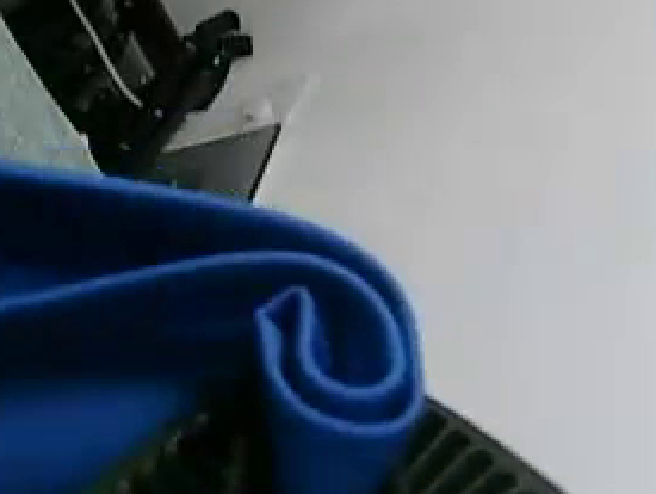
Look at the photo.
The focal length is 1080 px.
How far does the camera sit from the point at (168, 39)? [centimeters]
191.5 cm
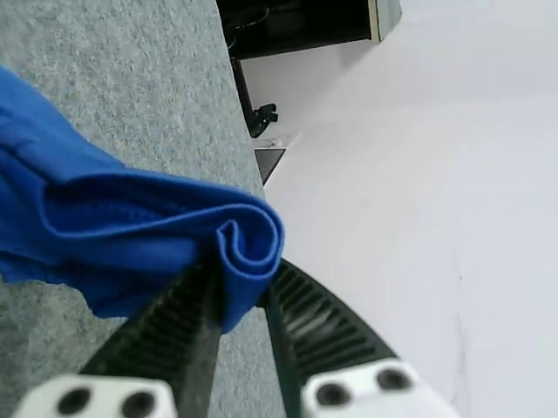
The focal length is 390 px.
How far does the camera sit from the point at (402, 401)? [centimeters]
7.4 cm
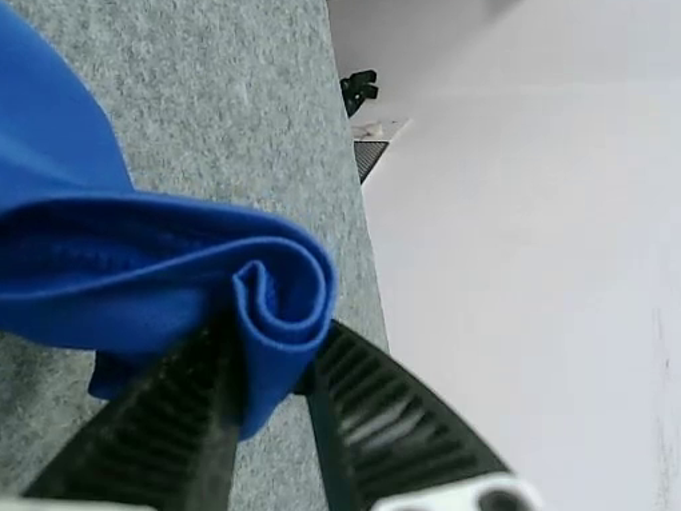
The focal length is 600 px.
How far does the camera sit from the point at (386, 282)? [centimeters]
98.5 cm
